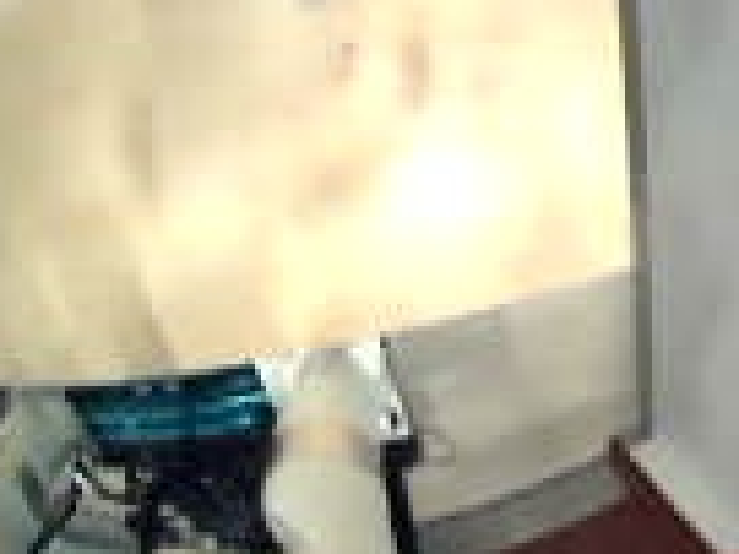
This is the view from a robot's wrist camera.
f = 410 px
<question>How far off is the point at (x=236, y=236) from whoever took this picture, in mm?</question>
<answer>Approx. 387 mm.</answer>
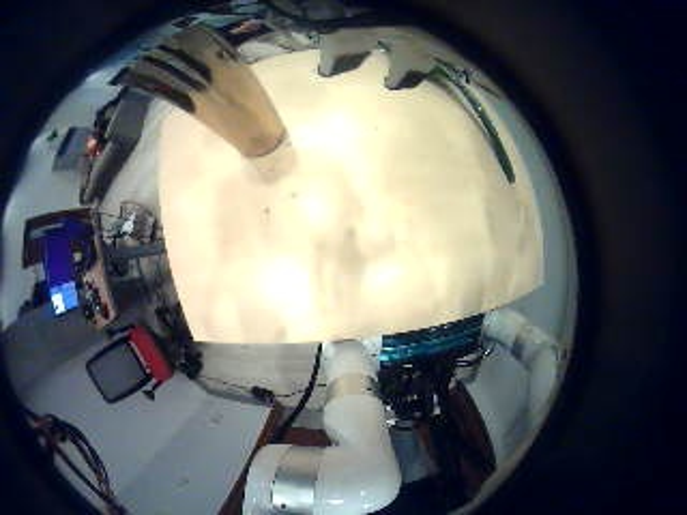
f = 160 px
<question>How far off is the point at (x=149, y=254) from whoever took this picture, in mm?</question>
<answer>Approx. 951 mm.</answer>
